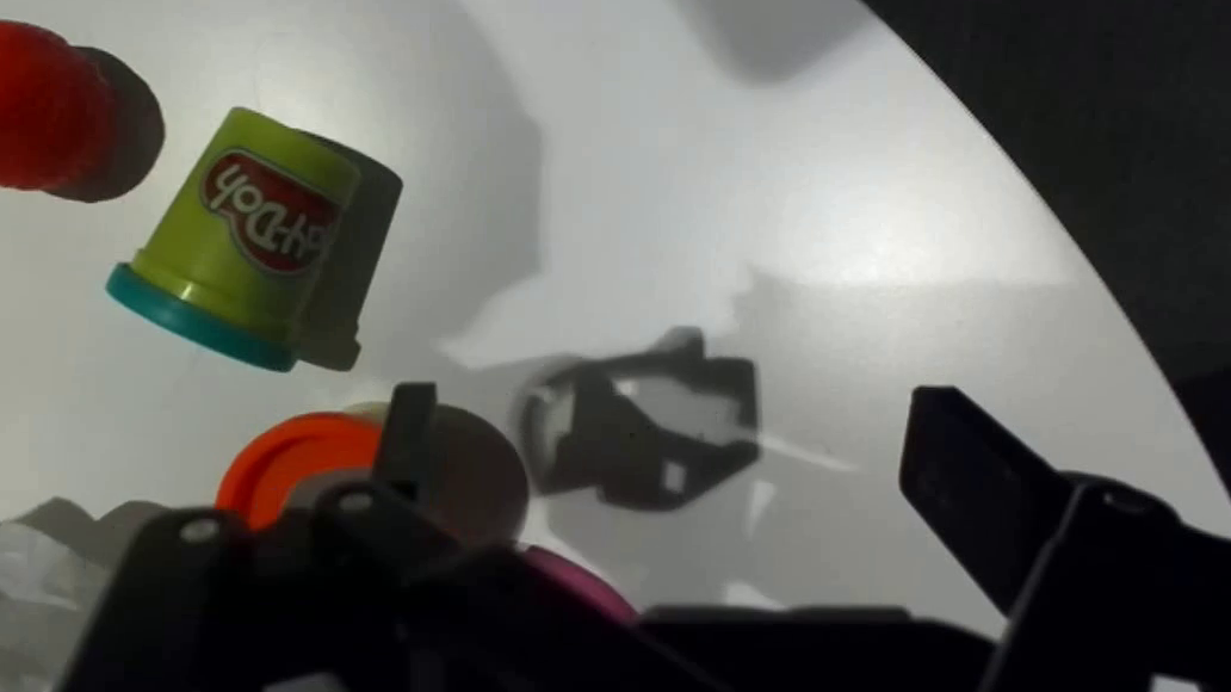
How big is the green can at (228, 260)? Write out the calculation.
Real size ≈ 5.6 cm
Edge pixels: (192, 340), (289, 127)
Size in pixels = √((289 − 192)² + (340 − 127)²) = 234 px
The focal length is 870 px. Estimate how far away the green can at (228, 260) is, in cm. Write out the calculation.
Distance from the camera = focal length × real size / size in pixels = 870 × 5.6 / 234 = 20.8 cm
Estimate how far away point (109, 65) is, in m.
0.252
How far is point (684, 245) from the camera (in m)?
0.246
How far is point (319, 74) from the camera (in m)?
0.248
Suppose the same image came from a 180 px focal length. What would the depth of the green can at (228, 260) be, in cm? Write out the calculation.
Distance from the camera = focal length × real size / size in pixels = 180 × 5.6 / 234 = 4.3 cm
